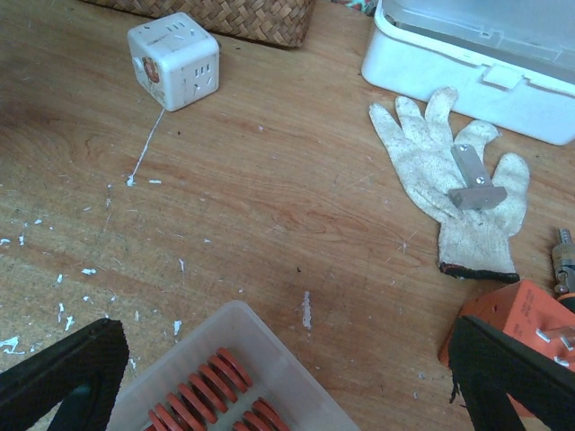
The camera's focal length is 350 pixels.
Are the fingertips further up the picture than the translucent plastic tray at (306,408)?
Yes.

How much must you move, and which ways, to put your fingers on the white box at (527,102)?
24.4 centimetres right, then 1.5 centimetres up, then 30.2 centimetres forward.

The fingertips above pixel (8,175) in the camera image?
No.

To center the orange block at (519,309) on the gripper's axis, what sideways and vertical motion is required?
14.3 centimetres right, then 7.6 centimetres down.

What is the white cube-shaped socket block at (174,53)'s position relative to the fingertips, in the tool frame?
9.7 centimetres left, then 6.2 centimetres up, then 24.5 centimetres forward.

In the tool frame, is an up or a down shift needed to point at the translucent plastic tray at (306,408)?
Down.

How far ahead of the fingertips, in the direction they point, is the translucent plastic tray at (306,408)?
Around 5.0 centimetres.

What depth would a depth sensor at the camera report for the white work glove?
Around 30.2 centimetres.

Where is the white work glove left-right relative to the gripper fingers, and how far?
16.0 centimetres right.

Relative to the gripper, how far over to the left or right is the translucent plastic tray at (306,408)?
1.0 centimetres right.

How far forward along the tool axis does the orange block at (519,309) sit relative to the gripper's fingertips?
Around 9.6 centimetres.

